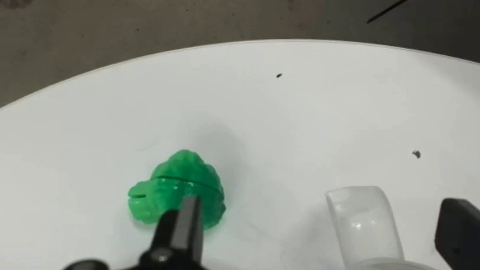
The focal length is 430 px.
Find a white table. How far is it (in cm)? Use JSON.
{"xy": [67, 169], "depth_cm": 32.6}
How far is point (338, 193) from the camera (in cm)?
29.2
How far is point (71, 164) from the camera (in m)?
0.326
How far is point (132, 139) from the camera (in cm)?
32.4
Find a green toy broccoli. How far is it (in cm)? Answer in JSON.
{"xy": [181, 182], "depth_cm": 25.4}
